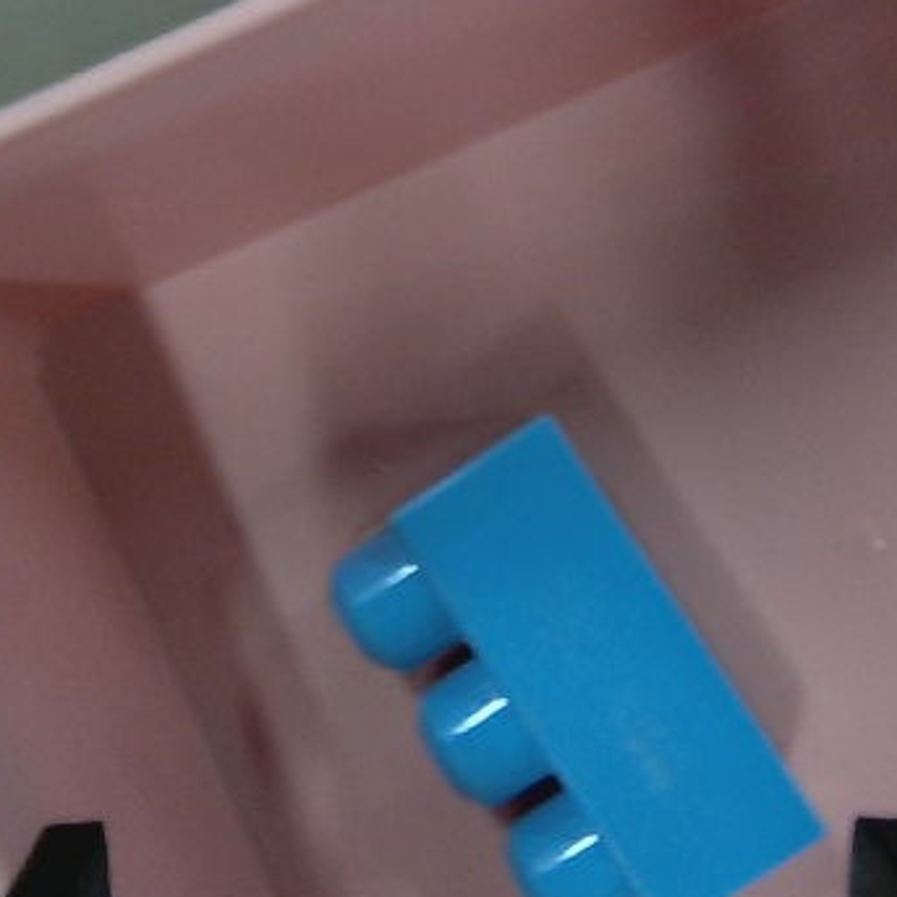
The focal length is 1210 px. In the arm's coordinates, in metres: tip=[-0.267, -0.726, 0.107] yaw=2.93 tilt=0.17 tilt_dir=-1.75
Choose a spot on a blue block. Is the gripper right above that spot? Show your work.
Blue block: at (589, 686)
Going straight down, the gripper lands at: (461, 711)
Error right in the image ≈ 0.024 m
Error up in the image ≈ 0.005 m
Image right, in the arm's axes = (cos(yaw), sin(yaw)) = (cos(2.93), sin(2.93)) = (-0.978, 0.210)
Image up, in the arm's axes = (-sin(yaw), cos(yaw)) = (-0.210, -0.978)
Move = error right × image right + error up × image up = 0.024 × (-0.978, 0.210) + 0.005 × (-0.210, -0.978) = (-0.025, 0.000) m
New position = tip + move = (-0.267, -0.726) + (-0.025, 0.000) = (-0.292, -0.726) m
Distance to move = √((-0.025)² + 0.000²) = 0.025 m
Lined up (within 0.02 m)? 0.025 ≥ 0.02, so no
